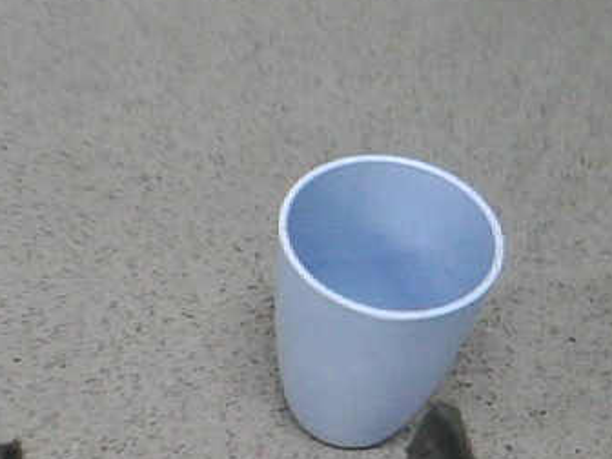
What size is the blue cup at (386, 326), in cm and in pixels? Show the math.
Physical span ~ 11.4 cm
Edges: (381, 439), (395, 157)
Span in pixels = sqrt((395 - 381)**2 + (439 - 157)**2) = 282 px
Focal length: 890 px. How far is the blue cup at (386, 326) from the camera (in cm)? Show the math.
Depth = focal length * physical span / span in pixels = 890 * 11.4 / 282 = 36.0 cm
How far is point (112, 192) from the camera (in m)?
0.472
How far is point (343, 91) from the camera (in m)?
0.537
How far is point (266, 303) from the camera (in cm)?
42.8
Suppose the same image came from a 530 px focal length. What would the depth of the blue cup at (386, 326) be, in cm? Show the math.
Depth = focal length * physical span / span in pixels = 530 * 11.4 / 282 = 21.4 cm
